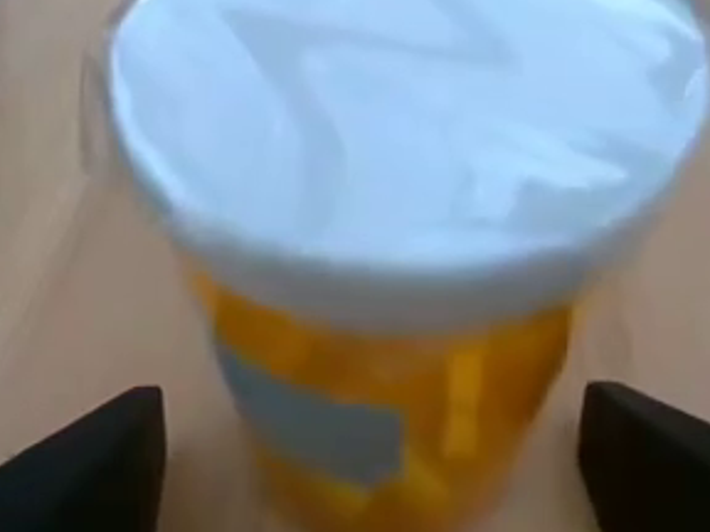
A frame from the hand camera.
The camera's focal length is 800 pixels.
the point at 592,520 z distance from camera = 10.5 cm
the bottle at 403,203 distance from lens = 5.2 cm
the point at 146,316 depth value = 12.3 cm
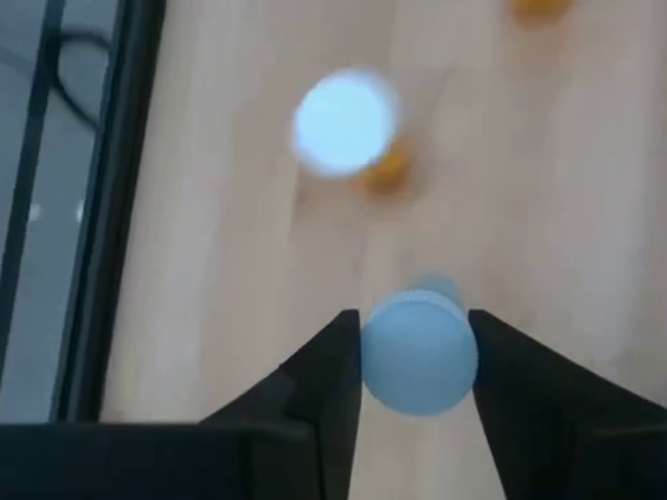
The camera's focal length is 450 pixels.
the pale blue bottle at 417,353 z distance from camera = 9.3 cm
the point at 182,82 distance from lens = 30.6 cm
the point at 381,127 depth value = 19.3 cm
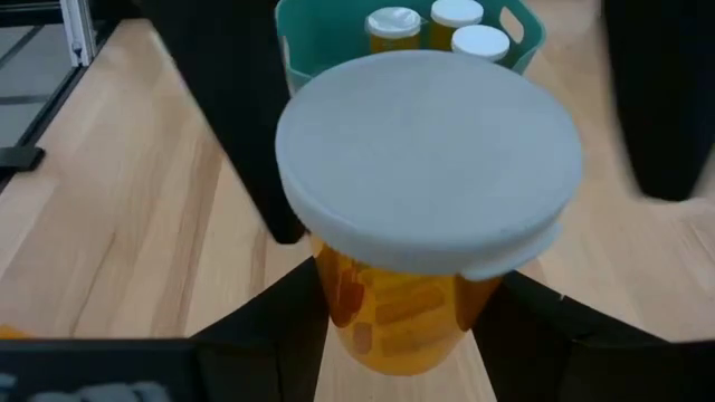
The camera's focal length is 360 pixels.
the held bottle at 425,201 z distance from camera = 4.7 cm
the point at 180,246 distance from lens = 26.2 cm
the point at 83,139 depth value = 33.8 cm
